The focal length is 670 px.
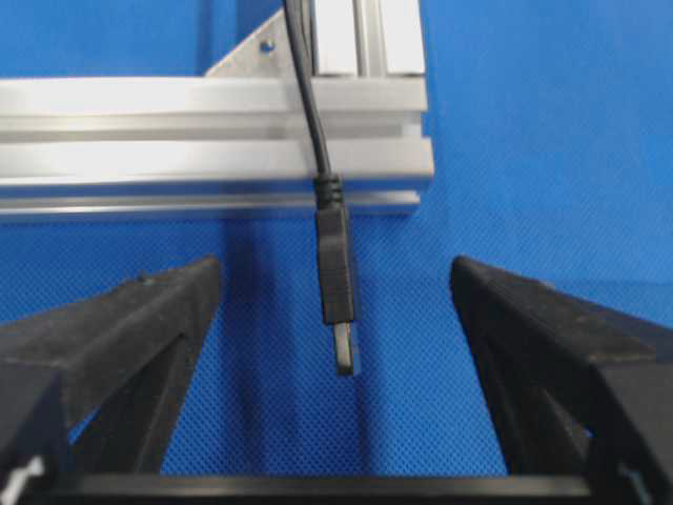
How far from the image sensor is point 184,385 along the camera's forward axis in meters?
0.137

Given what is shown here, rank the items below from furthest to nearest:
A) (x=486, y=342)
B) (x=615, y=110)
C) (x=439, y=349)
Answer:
(x=615, y=110) → (x=439, y=349) → (x=486, y=342)

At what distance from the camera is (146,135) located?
0.179 meters

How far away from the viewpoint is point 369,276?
0.195 m

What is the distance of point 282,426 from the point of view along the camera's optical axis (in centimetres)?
18.0

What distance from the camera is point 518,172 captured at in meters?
0.211

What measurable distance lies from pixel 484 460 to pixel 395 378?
3.2cm

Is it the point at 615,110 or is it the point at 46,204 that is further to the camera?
the point at 615,110

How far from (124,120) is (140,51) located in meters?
0.045

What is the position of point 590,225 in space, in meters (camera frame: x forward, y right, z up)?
(0.207, 0.082, 0.007)

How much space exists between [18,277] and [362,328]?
0.097 meters

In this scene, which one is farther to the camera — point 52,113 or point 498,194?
point 498,194

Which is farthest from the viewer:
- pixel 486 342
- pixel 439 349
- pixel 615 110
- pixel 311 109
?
pixel 615 110

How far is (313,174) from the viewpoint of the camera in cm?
17.3

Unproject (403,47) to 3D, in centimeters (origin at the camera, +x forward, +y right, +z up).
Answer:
(18.8, 2.2, 5.6)

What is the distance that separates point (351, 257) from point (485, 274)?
0.120 feet

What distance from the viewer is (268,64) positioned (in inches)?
7.40

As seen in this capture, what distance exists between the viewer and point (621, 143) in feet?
0.712

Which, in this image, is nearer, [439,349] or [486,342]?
[486,342]

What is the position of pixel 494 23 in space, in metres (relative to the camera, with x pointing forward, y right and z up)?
(0.227, 0.058, 0.076)

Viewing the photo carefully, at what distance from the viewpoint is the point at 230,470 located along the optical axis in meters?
0.176

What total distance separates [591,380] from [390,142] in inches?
4.09

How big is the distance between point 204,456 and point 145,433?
63 mm
